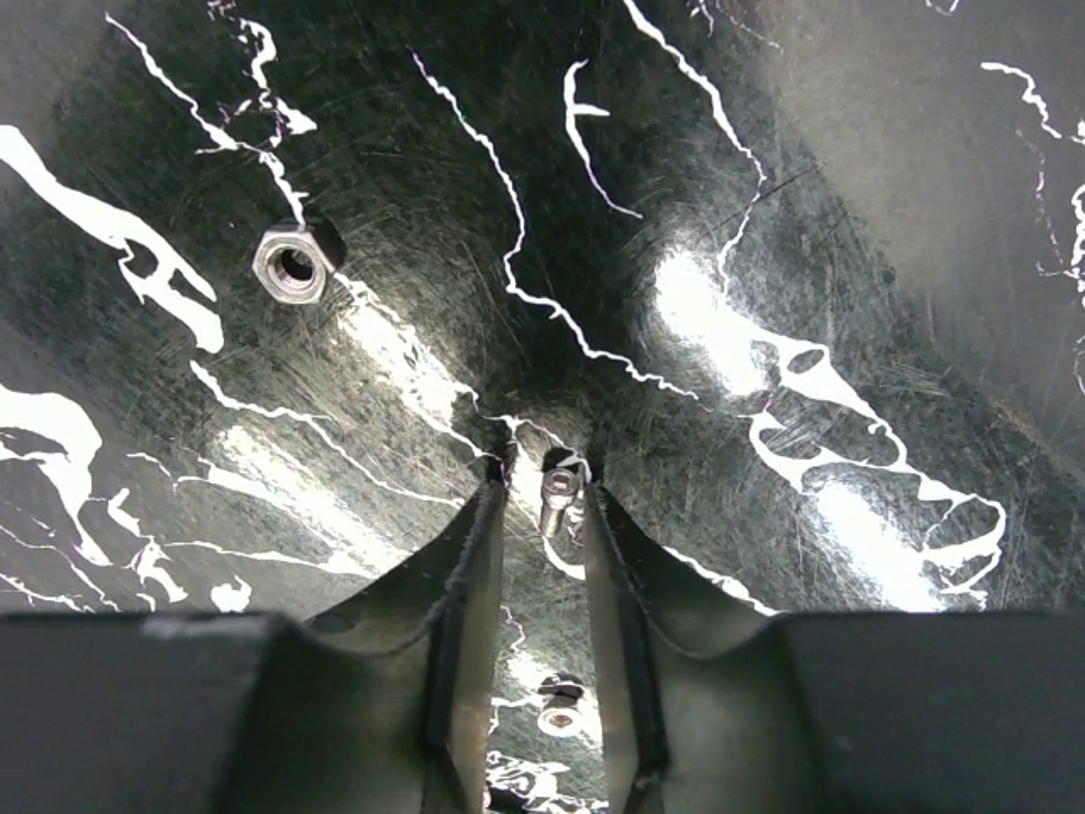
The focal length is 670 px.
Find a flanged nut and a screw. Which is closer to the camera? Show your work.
Flanged nut: pixel (295, 258), depth ≈ 12.4 cm
Screw: pixel (560, 482), depth ≈ 14.8 cm
Compare the depths: 12.4 < 14.8
Closer to the camera: flanged nut
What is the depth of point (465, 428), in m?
0.143
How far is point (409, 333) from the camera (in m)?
0.132
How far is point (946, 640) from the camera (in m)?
0.033
